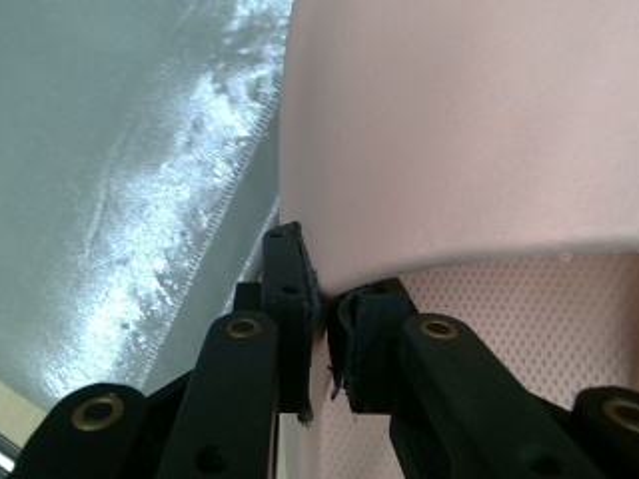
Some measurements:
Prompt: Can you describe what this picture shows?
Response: A close-up of a black two-fingered gripper at the edge of a smooth pink material, with a dotted pink surface below it and a shiny grey-green sheet to the left.

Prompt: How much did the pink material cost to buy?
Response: Can't tell from the photo.

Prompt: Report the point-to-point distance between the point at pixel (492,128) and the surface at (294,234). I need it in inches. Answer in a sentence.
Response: The distance is about 1.9 inches.

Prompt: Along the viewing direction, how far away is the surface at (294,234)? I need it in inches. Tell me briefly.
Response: Looks like 4.1 inches.

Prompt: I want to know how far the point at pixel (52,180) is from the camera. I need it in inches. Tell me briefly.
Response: Approximately 7.7 inches.

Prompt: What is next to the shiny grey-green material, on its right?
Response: The smooth pink material is next to it on the right.

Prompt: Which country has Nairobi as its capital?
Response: Kenya

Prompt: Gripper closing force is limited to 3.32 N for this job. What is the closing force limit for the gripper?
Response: 3.32 N

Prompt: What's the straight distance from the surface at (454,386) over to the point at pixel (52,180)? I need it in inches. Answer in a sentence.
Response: It's about 8.0 inches.

